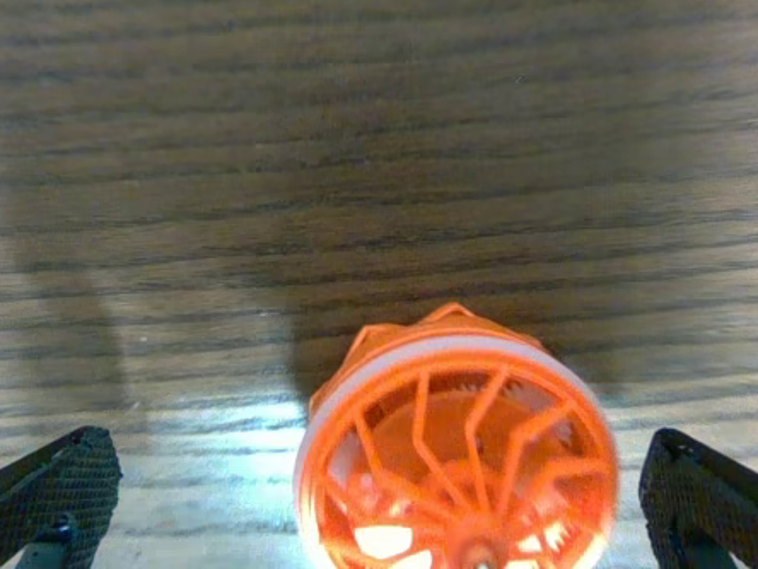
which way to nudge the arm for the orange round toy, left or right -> Going by the photo, right.
